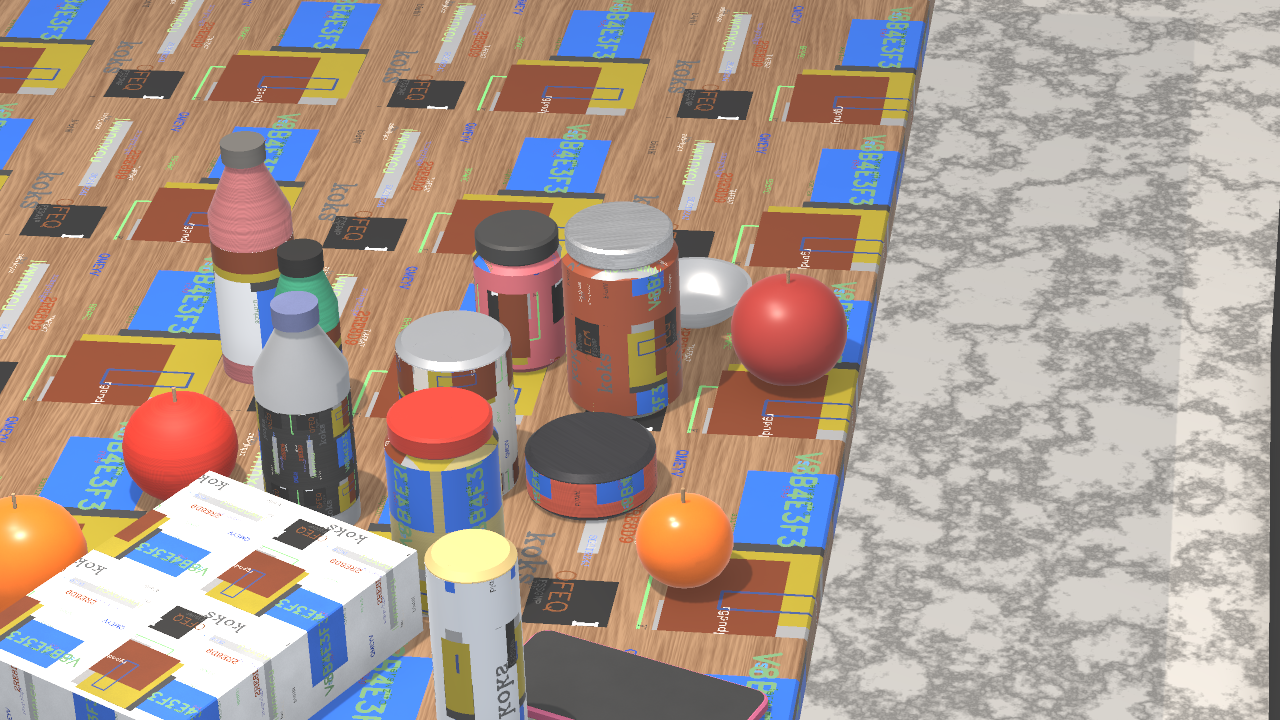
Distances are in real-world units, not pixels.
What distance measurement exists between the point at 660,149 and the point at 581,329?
0.40 meters

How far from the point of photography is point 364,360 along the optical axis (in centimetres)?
254.7

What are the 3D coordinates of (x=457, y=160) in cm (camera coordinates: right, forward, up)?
(-13.9, 280.1, 15.2)

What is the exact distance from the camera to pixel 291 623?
2168 millimetres

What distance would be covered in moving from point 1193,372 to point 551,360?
1.30 m

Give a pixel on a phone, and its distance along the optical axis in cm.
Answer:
(624,685), 219.2 cm

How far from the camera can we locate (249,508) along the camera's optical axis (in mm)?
2277

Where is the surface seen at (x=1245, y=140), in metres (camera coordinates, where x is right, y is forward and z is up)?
(0.672, 4.091, 0.244)

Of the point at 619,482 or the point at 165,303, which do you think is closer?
the point at 619,482

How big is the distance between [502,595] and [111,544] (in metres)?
0.29

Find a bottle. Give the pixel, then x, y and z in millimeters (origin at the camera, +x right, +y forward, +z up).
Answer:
[246, 250], at (-264, 2470, 73)

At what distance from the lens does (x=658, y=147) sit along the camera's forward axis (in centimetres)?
280.8

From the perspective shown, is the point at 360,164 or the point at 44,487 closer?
the point at 44,487

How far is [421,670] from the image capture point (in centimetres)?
222.6

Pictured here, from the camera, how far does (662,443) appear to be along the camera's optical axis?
2.44 m

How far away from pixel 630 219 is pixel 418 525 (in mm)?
308

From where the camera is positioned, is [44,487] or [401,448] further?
[44,487]

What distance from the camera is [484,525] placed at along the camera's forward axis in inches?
88.31

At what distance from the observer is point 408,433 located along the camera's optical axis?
2.21 meters
